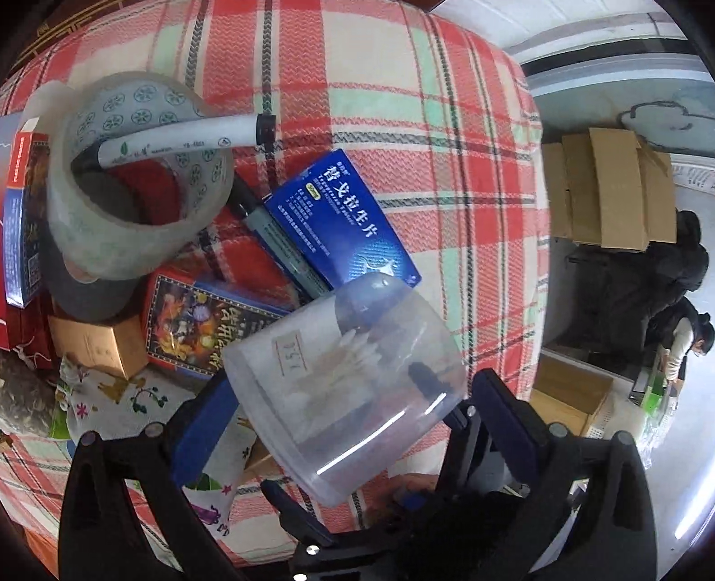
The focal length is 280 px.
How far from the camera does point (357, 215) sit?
162mm

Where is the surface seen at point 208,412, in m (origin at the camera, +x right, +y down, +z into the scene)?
(-0.050, 0.041, 0.077)

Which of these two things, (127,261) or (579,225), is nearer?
(127,261)

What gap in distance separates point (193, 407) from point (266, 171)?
13.3 cm

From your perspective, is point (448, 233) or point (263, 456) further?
point (448, 233)

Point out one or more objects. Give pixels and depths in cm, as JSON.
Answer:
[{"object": "white marker", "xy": [185, 142], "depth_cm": 9.0}, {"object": "blue medicine box", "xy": [343, 223], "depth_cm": 15.9}, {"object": "patterned tape roll", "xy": [136, 178], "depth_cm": 10.8}]

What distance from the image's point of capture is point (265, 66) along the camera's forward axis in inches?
4.93

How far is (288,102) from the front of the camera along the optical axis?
14.1 cm

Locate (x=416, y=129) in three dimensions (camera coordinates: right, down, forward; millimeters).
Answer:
(45, -122, 181)

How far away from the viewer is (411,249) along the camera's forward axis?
20.5cm

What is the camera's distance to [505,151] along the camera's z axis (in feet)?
0.74

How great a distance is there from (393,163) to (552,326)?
4.938ft

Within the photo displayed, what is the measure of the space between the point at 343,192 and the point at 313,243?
3.5 cm

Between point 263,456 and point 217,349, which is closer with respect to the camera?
point 217,349

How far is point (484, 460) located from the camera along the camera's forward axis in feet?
0.49

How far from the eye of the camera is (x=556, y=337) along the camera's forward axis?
127.3cm

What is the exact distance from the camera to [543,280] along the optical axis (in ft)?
0.96

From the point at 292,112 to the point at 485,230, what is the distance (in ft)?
0.62
